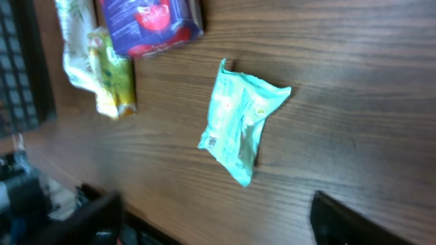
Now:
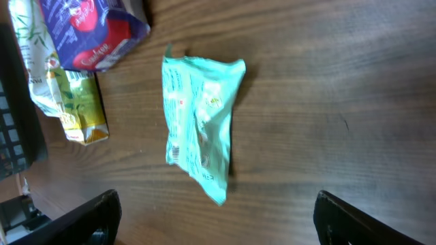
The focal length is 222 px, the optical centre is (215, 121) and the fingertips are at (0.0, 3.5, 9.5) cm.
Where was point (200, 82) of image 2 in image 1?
[252, 95]
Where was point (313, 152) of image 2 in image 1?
[325, 159]
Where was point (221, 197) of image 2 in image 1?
[246, 182]
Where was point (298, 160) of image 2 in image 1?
[312, 163]
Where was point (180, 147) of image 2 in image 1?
[218, 139]
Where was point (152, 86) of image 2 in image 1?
[193, 81]
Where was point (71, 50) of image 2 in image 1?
[130, 40]
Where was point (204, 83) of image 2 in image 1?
[256, 97]
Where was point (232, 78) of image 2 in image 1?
[278, 98]
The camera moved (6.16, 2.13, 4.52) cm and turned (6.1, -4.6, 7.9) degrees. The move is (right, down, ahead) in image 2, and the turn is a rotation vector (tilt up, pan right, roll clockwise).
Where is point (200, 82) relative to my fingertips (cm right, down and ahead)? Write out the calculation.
Same point in image 1: (252, 95)
Lens distortion: small
With the camera's turn undone = (252, 95) rotated by (-6.1, 4.6, -7.9) degrees = (268, 112)
Parallax in x = 268 - 200 = 68 px
Pixels from centre = 268 - 215 = 53 px
Depth = (focal length * move right - pixels from centre * move ahead) / parallax = (222 * 6.16 - 53 * 4.52) / 68 = (1367.52 - 239.56) / 68 = 1127.96 / 68 = 16.6 cm
Right of the camera = (x - centre x) * depth / focal length = (200 - 215) * 16.6 / 222 = -1.1 cm
Down from the camera = (y - centre y) * depth / focal length = (82 - 121) * 16.6 / 222 = -2.9 cm
Offset = (right, down, depth) - fingertips = (-1.1, -2.9, 16.6) - (0.0, 3.5, 9.5) = (-1.1, -6.4, 7.1) cm
Would the fingertips close on that exact spot? no
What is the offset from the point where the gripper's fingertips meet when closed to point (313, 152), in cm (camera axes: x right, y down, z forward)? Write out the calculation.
Same point in image 1: (325, 159)
Lens distortion: small
With the camera's turn undone = (325, 159) rotated by (-6.1, 4.6, -7.9) degrees = (357, 168)
Parallax in x = 357 - 313 = 44 px
Pixels from centre = 357 - 215 = 142 px
Depth = (focal length * move right - pixels from centre * move ahead) / parallax = (222 * 6.16 - 142 * 4.52) / 44 = (1367.52 - 641.84) / 44 = 725.68 / 44 = 16.5 cm
Right of the camera = (x - centre x) * depth / focal length = (313 - 215) * 16.5 / 222 = 7.3 cm
Down from the camera = (y - centre y) * depth / focal length = (152 - 121) * 16.5 / 222 = 2.3 cm
Offset = (right, down, depth) - fingertips = (7.3, 2.3, 16.5) - (0.0, 3.5, 9.5) = (7.3, -1.2, 7.0) cm
Would the fingertips close on that exact spot? no
